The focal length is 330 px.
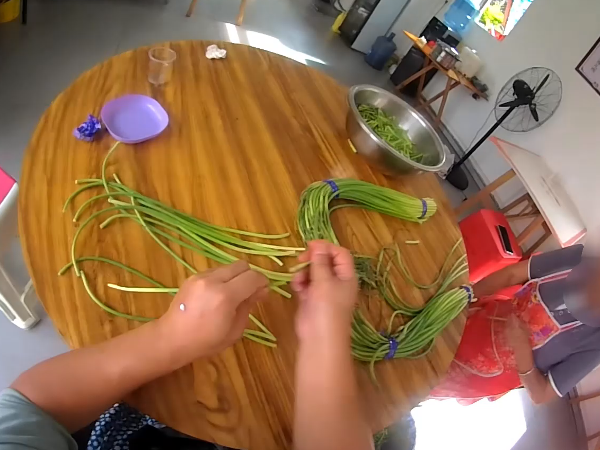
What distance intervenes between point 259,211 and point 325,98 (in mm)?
528

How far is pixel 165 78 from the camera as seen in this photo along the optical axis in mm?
692

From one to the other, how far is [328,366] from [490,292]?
87.0cm

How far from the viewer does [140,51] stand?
713 millimetres

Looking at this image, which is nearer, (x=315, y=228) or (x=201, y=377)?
(x=201, y=377)

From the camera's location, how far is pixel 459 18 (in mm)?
2932

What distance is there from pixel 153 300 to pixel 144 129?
0.335m

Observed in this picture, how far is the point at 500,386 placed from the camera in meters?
0.771

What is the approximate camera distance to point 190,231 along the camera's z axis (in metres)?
0.504

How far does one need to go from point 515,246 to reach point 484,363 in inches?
35.73

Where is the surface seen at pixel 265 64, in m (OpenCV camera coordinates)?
(-0.104, -0.492, 0.918)

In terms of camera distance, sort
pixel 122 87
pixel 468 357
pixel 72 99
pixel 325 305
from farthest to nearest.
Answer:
pixel 468 357 → pixel 122 87 → pixel 72 99 → pixel 325 305

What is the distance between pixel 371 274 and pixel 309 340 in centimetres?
29.7

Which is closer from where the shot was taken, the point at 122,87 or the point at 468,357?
the point at 122,87

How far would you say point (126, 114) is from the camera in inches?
21.80

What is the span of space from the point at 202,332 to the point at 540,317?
3.036 feet

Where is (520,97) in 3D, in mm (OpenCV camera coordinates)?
(1973, -1085, 2244)

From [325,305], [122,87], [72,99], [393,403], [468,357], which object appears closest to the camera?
[325,305]

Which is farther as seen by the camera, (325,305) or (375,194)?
(375,194)

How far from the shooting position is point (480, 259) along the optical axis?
1.328 m

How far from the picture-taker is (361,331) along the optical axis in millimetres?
497

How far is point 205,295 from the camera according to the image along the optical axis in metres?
0.309

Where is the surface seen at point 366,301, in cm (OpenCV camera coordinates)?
(12.3, 14.3, 58.7)
